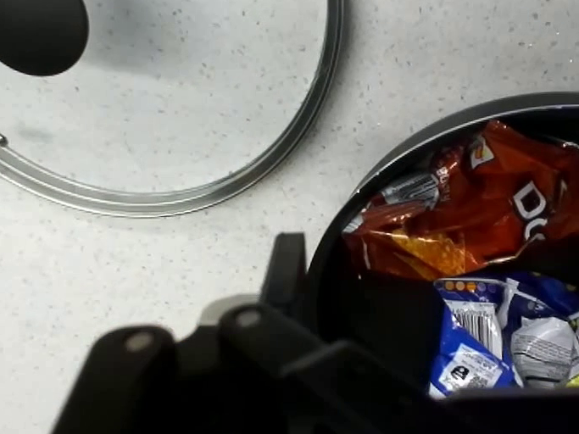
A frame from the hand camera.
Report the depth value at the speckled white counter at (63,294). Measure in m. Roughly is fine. about 0.48m
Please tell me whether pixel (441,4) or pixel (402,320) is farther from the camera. pixel (402,320)
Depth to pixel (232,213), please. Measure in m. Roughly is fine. about 0.41m
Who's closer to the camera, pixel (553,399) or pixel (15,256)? pixel (553,399)
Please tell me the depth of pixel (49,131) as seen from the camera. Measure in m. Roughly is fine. about 0.40m
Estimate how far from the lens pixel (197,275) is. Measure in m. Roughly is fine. about 0.44m
